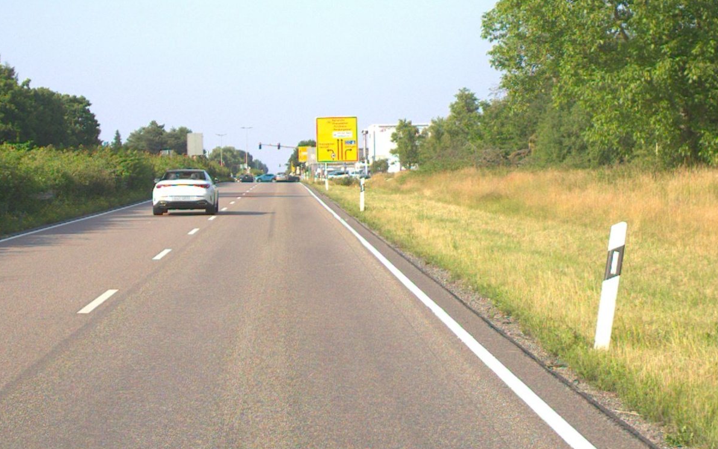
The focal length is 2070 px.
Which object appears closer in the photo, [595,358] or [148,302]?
[595,358]

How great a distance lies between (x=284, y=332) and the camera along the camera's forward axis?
18.7 metres

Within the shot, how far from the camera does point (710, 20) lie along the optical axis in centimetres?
6068

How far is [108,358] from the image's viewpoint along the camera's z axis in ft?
52.3

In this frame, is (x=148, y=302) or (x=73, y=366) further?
(x=148, y=302)

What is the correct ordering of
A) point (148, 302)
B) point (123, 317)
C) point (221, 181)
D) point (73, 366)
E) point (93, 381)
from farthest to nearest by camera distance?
point (221, 181) > point (148, 302) > point (123, 317) > point (73, 366) > point (93, 381)

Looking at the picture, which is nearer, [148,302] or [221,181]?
[148,302]

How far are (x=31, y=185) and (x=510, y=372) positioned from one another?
1371 inches

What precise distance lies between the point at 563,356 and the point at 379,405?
175 inches

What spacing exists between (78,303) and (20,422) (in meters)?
10.1

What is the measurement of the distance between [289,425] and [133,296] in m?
11.6

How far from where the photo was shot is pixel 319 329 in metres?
18.9

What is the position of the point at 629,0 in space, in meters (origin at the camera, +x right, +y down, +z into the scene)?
(7.66, -6.30, 58.62)

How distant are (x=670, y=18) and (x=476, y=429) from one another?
47.1 metres

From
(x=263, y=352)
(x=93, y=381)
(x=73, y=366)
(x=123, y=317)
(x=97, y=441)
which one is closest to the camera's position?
(x=97, y=441)

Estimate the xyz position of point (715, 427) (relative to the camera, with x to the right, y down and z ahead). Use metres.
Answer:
(2.02, 1.14, 11.75)

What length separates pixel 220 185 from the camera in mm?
60687

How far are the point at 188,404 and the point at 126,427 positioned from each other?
1.14 meters

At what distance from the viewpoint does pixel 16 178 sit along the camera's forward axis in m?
48.0

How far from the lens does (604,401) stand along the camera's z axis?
1352 cm

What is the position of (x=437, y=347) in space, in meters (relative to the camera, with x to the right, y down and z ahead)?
(0.65, 1.01, 17.14)

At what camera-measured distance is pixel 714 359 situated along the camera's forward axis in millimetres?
15222

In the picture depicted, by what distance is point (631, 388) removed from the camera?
14142 mm
